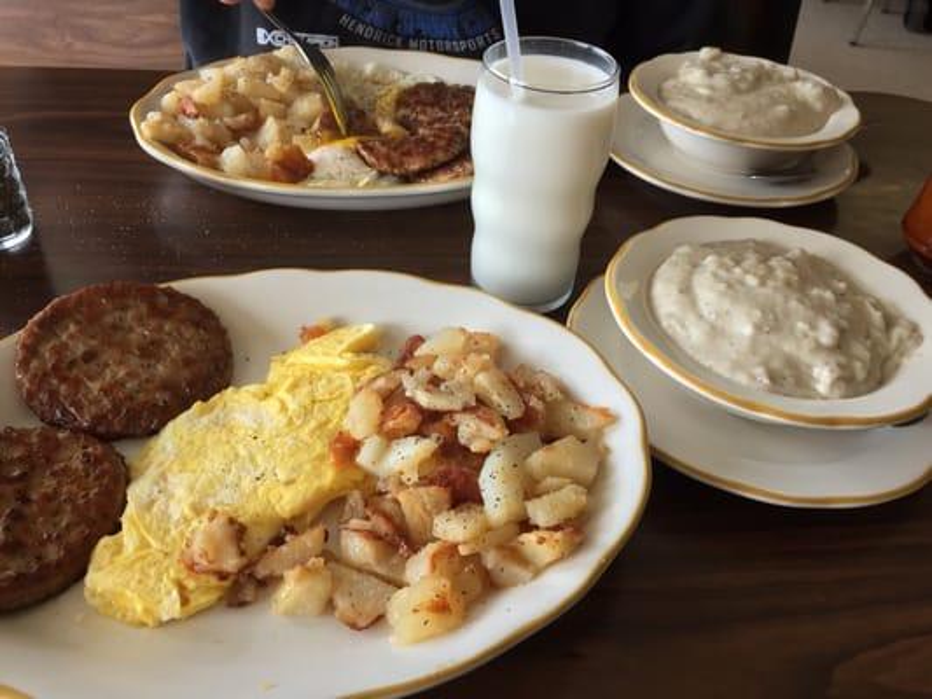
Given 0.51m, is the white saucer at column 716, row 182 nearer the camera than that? no
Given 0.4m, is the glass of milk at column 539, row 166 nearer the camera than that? no
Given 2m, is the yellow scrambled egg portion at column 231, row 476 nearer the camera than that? yes
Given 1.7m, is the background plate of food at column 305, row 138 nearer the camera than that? yes
